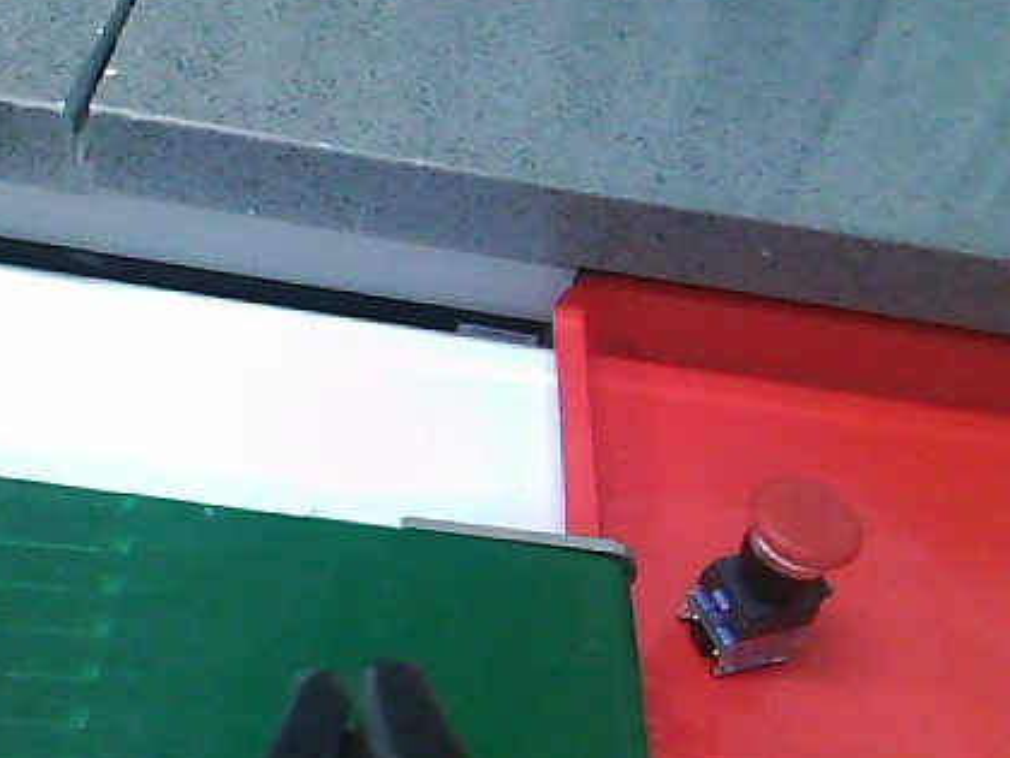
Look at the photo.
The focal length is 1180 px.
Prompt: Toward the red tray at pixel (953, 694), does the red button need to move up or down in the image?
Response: Down.

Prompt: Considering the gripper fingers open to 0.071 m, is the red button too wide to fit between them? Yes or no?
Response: No.

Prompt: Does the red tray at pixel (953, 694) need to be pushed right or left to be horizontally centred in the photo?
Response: Left.

